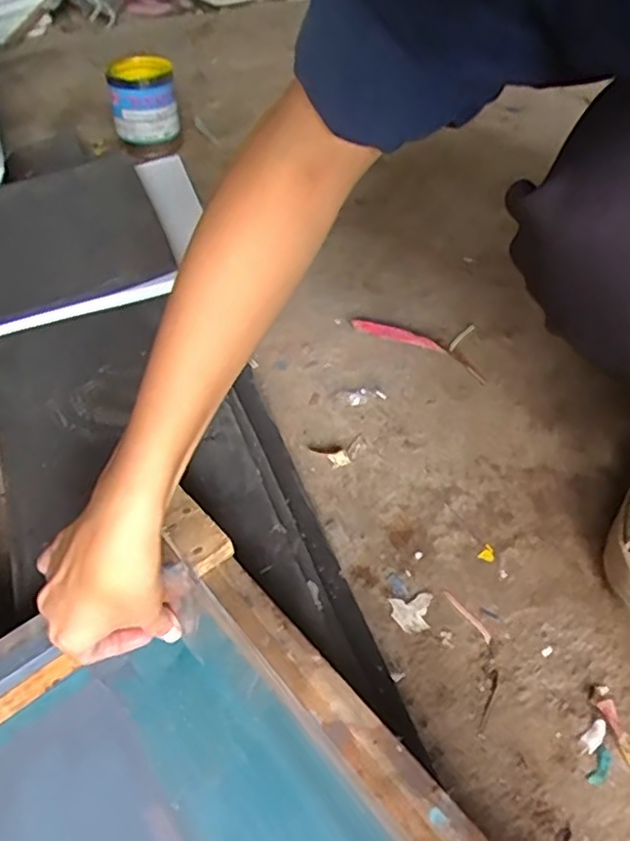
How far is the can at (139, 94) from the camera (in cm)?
114.6
